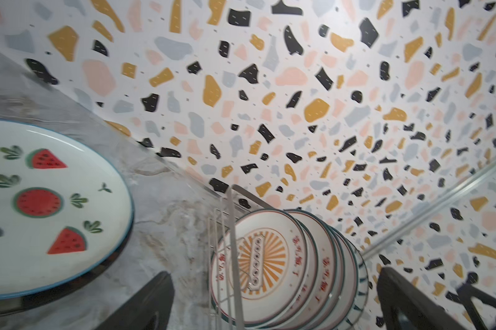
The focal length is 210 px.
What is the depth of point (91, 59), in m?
0.389
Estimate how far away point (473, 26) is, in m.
0.499
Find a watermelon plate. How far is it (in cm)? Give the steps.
Location: (44, 200)
Edge pixels: (38, 188), (38, 217)
Apparent size = 217 - 188 = 29 px
Real size ≈ 3.4 cm
Depth = focal length × real size / apparent size = 210 × 3.4 / 29 = 24.6 cm
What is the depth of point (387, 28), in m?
0.464
